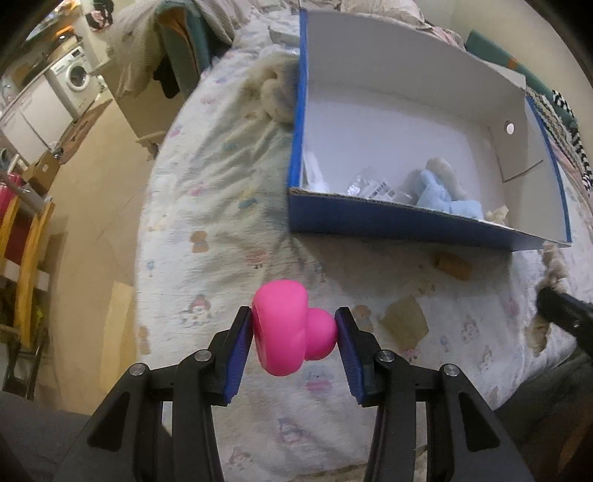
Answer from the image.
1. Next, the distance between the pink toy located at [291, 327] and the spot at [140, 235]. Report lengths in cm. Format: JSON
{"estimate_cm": 22.9}
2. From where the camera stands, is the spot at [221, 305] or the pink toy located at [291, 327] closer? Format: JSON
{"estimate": "pink toy located at [291, 327]"}
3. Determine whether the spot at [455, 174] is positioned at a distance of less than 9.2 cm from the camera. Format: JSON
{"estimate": false}
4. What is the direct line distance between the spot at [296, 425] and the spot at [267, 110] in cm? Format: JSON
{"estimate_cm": 35.3}
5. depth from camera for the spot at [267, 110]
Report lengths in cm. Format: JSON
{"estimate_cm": 26.0}
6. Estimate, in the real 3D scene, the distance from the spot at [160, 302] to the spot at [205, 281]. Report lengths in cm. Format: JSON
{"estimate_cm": 5.1}
